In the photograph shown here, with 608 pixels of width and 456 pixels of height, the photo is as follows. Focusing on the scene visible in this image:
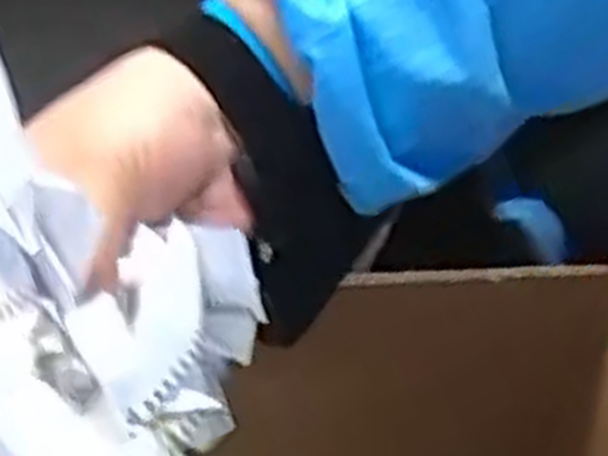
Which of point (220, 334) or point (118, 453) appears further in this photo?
point (220, 334)

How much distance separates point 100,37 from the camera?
1.764 metres

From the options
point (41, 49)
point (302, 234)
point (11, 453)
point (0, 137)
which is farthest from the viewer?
point (41, 49)

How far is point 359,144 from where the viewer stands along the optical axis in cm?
37.1

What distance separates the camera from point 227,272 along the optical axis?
0.345m

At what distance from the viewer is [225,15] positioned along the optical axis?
1.274 feet

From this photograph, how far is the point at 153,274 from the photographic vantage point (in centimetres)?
34.0

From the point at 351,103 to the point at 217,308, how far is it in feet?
0.248

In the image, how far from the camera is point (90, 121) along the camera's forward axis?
36.1 centimetres

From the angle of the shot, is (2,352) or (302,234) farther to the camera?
(302,234)

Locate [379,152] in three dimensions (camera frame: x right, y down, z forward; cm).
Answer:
(2.4, -2.4, 37.3)

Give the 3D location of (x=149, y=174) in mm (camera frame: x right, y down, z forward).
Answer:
(-46, -16, 350)

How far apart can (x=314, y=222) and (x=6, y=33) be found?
94.0cm

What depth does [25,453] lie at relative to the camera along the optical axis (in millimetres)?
291

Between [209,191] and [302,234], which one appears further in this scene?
[302,234]

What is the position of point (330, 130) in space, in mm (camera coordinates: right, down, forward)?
(8, -31, 369)

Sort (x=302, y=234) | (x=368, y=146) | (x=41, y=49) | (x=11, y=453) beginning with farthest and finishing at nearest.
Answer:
(x=41, y=49) > (x=302, y=234) > (x=368, y=146) > (x=11, y=453)

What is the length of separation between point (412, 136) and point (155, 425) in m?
0.132

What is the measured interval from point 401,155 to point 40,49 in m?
1.419

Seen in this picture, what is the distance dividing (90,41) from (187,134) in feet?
4.720

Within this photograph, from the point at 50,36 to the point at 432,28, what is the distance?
142.9cm

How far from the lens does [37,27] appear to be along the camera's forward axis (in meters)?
1.718

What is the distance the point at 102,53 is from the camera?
1.766 m
